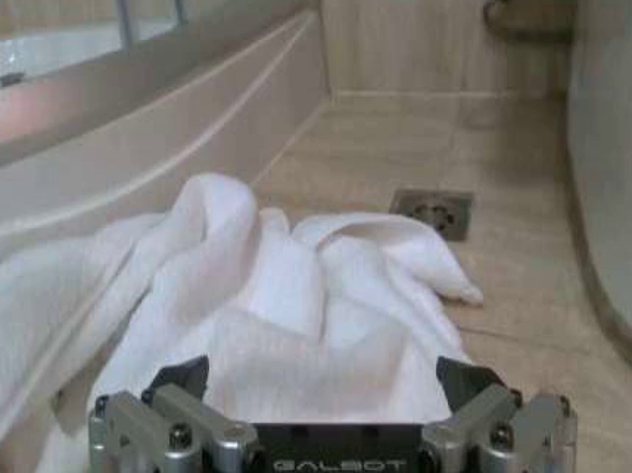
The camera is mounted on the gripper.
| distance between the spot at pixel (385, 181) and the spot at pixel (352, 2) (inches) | 13.4 |
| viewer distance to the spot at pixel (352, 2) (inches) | 34.2 |
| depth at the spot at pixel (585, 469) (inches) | 13.0 |
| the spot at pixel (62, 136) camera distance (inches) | 19.2 |
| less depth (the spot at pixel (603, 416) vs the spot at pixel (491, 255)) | spot at pixel (603, 416) |
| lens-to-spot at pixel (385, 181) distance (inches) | 26.0 |
